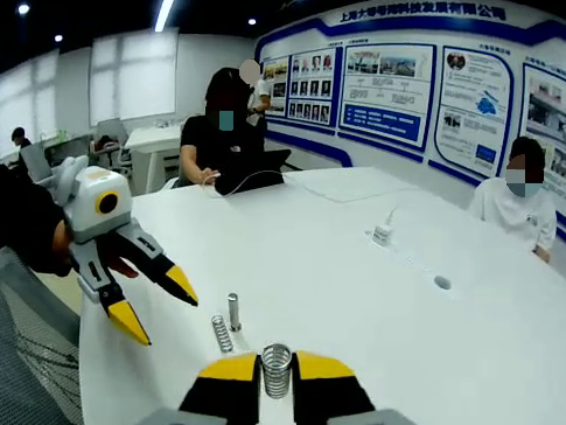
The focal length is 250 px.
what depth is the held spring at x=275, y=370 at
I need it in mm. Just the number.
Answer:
104
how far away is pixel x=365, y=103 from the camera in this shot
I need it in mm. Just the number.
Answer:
2444
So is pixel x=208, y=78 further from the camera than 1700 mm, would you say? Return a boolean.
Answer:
true
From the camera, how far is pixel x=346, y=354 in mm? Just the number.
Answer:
259
